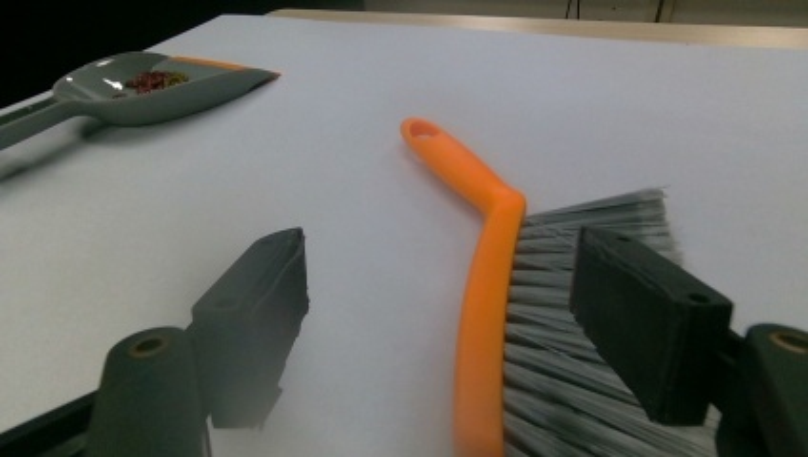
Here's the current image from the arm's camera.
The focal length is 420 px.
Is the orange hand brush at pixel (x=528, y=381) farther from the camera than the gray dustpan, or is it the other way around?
The gray dustpan
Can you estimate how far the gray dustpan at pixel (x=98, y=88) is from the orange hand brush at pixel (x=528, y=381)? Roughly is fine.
49 centimetres
